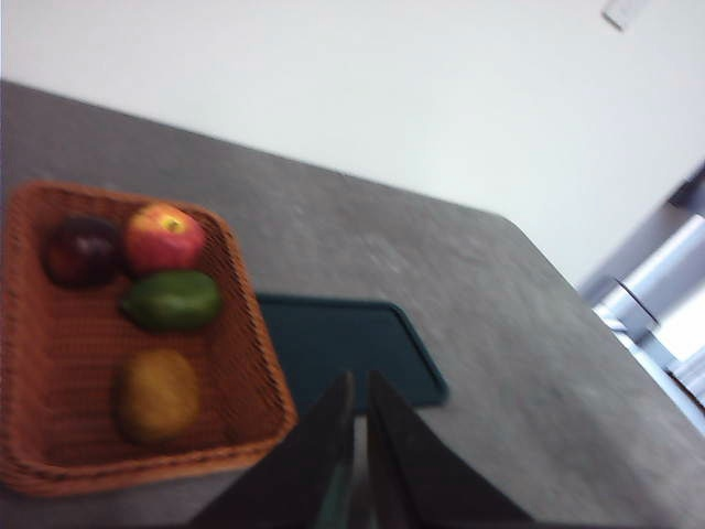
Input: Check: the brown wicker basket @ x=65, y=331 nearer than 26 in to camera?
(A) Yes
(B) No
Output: A
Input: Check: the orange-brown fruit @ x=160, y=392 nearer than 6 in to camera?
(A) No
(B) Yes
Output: A
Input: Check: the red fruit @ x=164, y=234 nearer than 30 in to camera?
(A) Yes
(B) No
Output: A
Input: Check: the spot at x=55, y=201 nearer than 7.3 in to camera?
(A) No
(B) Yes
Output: A
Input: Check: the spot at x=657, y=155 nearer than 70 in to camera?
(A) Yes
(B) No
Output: A
